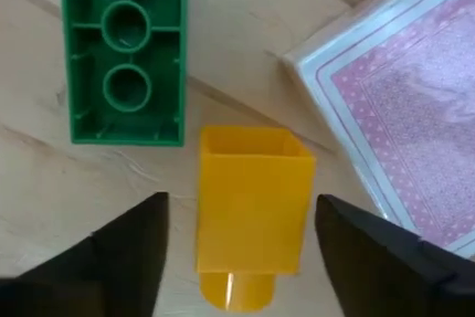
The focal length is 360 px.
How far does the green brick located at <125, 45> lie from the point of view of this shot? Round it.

Around 4 inches

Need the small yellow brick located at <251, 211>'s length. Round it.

Around 2 inches

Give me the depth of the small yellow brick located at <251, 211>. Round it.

Around 4 inches

